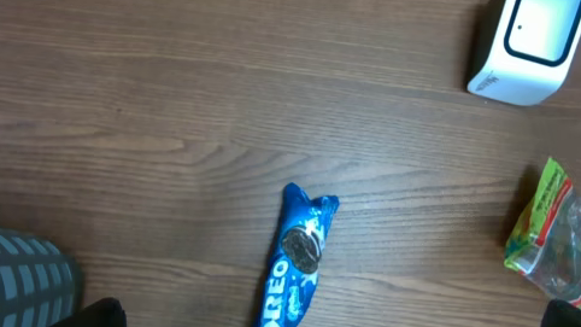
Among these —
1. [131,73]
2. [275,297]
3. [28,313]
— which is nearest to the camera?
[28,313]

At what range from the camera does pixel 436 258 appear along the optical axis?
41.7cm

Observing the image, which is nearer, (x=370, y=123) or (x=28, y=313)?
(x=28, y=313)

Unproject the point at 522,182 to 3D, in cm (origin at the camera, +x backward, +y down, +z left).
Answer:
(-43.4, 2.2, -27.2)

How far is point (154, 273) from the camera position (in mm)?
406

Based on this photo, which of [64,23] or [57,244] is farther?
[64,23]

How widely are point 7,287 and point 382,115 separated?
363 millimetres

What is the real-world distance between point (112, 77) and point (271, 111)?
0.17 m

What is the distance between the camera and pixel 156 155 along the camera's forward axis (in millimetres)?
426

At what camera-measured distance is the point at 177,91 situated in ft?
1.44

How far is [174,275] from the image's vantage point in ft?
1.33

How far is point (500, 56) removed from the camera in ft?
1.27

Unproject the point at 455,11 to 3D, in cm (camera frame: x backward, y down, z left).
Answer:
(-46.5, -18.4, -19.9)

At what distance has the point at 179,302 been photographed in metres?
0.40

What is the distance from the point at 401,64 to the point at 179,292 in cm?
35.0

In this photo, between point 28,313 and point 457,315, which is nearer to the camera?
point 28,313

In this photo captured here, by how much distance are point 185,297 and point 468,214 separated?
1.050ft

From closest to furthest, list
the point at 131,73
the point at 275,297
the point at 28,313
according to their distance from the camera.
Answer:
the point at 28,313 → the point at 275,297 → the point at 131,73

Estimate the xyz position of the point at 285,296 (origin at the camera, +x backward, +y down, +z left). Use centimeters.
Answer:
(-37.0, 12.7, 0.5)

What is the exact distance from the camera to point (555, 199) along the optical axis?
39.6 cm

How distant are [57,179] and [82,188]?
27mm

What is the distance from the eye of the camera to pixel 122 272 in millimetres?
406

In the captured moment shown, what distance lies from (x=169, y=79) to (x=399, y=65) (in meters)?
0.26
